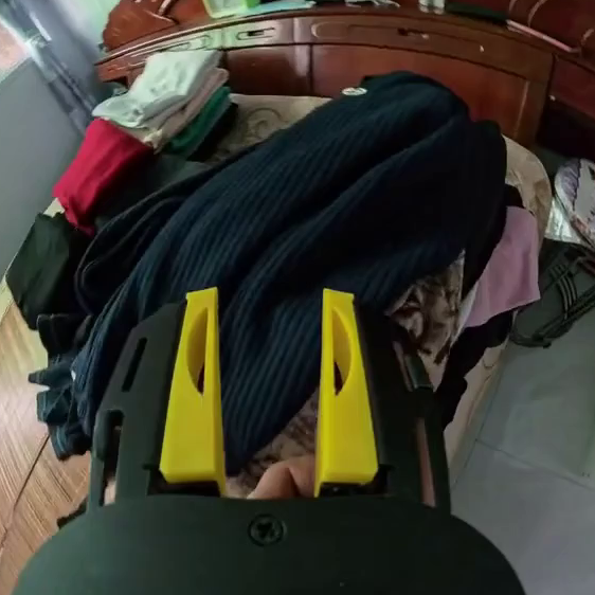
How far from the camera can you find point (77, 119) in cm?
128.6

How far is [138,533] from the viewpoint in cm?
3.9

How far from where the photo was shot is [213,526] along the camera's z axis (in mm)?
42

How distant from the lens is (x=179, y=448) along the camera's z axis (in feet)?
0.198

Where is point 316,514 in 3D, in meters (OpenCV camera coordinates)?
(0.004, 0.040, 0.046)

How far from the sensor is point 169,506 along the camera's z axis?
0.146 ft

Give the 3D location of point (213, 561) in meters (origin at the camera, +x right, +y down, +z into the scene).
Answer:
(-0.014, 0.046, 0.037)

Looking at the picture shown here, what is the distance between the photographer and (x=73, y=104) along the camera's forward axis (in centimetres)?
123.0

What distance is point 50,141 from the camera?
123.8 centimetres

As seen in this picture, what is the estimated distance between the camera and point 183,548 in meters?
0.038

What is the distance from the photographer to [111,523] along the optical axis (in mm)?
39

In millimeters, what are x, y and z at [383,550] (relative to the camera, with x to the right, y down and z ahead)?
(17, 46, 40)
